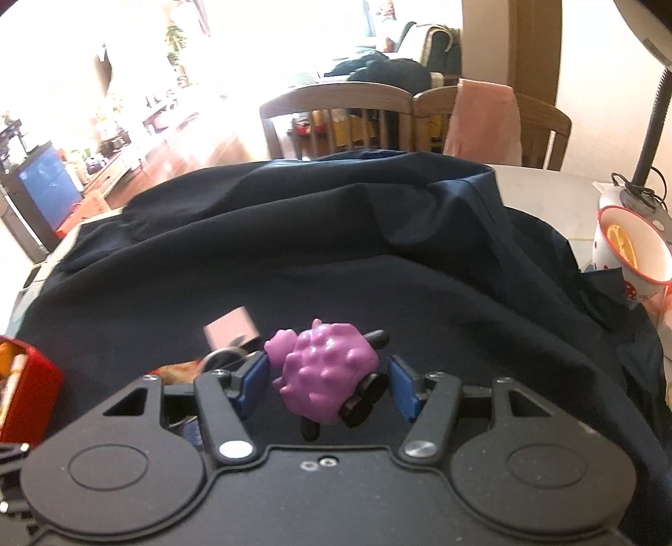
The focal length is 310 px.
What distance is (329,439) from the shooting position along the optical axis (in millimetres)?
204

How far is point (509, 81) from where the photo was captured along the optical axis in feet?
4.408

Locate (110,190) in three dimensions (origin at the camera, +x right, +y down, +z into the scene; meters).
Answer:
(-1.939, -0.860, 2.176)

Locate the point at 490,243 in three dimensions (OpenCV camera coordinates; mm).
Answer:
(122, -33, 214)

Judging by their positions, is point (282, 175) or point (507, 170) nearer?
point (282, 175)

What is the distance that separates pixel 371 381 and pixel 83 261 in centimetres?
51.5

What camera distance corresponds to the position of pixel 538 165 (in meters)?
0.728

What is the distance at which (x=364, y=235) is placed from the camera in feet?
0.961

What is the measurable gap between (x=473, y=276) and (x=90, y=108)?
137.08 inches

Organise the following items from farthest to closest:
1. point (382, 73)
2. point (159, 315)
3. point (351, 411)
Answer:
1. point (382, 73)
2. point (159, 315)
3. point (351, 411)

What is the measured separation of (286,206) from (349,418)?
22.8 cm

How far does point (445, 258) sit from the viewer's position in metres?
0.245

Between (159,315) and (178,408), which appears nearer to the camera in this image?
(178,408)

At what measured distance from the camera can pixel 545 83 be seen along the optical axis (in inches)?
50.40

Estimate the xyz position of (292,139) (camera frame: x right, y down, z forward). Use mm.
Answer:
(-299, -1183, 2305)

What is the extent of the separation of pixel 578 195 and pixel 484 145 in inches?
16.28

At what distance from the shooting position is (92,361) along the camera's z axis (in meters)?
0.282

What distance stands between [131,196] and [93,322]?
2582mm

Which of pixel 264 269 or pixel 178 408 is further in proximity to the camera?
pixel 264 269

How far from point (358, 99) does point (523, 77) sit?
4.741 feet

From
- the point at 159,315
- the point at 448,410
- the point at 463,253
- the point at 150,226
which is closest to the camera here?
the point at 448,410

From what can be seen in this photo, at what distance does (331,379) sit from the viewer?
11.7cm

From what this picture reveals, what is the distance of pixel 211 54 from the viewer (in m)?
3.294
